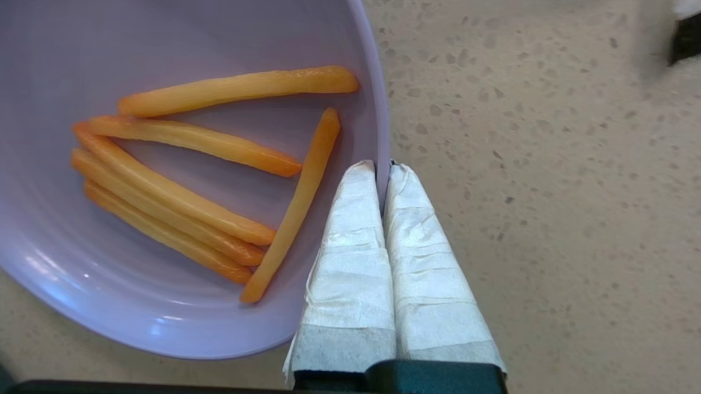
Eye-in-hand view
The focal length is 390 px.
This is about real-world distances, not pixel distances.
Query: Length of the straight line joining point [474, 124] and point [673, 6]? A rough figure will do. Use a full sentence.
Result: Going straight from point [474, 124] to point [673, 6] covers 3 inches.
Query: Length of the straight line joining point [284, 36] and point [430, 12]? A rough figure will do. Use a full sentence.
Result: Going straight from point [284, 36] to point [430, 12] covers 2 inches.
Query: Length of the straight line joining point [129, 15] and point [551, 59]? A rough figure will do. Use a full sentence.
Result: Going straight from point [129, 15] to point [551, 59] covers 6 inches.
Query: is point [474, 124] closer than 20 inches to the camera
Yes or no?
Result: Yes.
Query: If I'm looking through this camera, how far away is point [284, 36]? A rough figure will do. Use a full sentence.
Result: In this image, the depth of point [284, 36] is roughly 6 inches.
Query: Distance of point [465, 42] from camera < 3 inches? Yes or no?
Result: No.
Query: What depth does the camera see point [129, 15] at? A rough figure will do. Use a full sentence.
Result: The range from the camera to point [129, 15] is 6 inches.
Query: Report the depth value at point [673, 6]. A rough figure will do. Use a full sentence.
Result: From the look of it, point [673, 6] is 5 inches from the camera.
